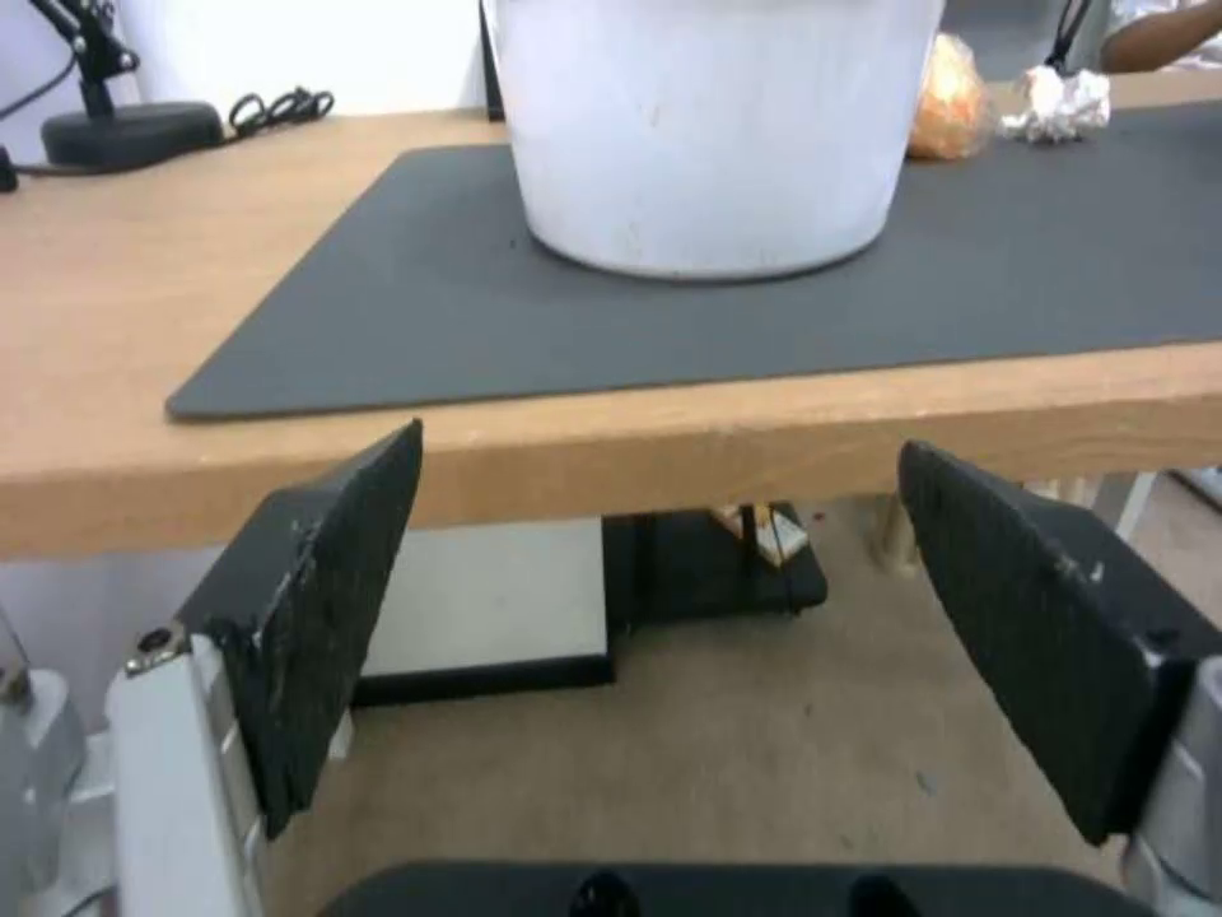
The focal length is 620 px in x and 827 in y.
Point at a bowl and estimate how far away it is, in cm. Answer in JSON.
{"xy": [707, 133], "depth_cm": 23.2}
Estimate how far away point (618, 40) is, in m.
0.223
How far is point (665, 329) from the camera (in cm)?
23.3
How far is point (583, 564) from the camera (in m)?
1.111
